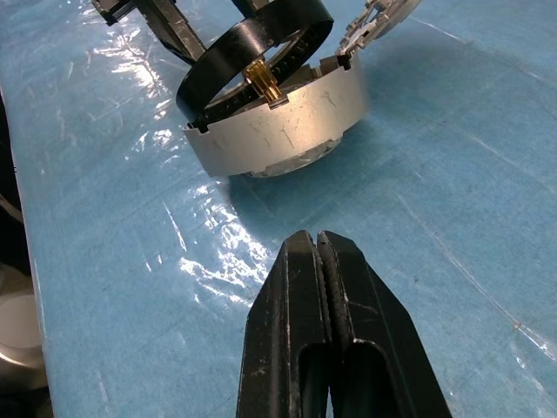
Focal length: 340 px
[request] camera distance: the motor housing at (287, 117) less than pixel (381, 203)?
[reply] yes
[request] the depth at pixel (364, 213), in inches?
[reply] 7 in
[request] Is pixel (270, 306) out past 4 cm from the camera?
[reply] yes
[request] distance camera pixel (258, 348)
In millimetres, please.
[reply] 63 mm
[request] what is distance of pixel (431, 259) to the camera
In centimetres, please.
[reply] 15 cm
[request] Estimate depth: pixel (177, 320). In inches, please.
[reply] 7 in
